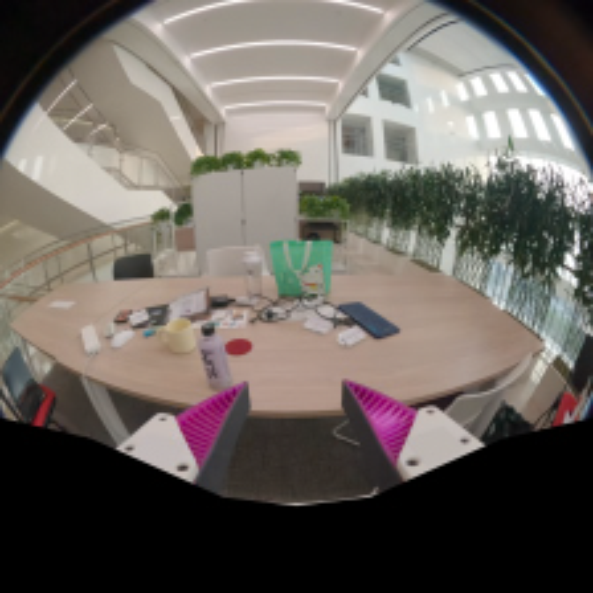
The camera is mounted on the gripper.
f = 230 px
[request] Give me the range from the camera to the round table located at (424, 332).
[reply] approximately 77.5 cm
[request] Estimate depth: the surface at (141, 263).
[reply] approximately 174.1 cm
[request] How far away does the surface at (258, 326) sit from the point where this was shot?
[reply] approximately 83.4 cm
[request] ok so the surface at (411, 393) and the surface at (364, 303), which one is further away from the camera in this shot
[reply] the surface at (364, 303)
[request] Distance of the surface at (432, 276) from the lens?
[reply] approximately 146.1 cm
